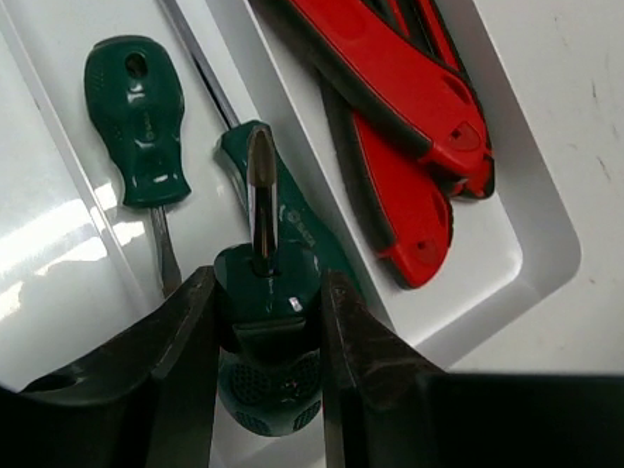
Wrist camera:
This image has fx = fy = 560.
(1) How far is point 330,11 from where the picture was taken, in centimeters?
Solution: Approximately 21.6 centimeters.
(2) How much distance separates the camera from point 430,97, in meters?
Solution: Approximately 0.220 meters.
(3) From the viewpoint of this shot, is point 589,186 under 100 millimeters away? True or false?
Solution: False.
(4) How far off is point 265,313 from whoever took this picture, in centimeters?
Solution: Approximately 13.0 centimeters.
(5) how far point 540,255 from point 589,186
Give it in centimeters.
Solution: Approximately 6.7 centimeters.
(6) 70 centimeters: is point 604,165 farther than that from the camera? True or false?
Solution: False.
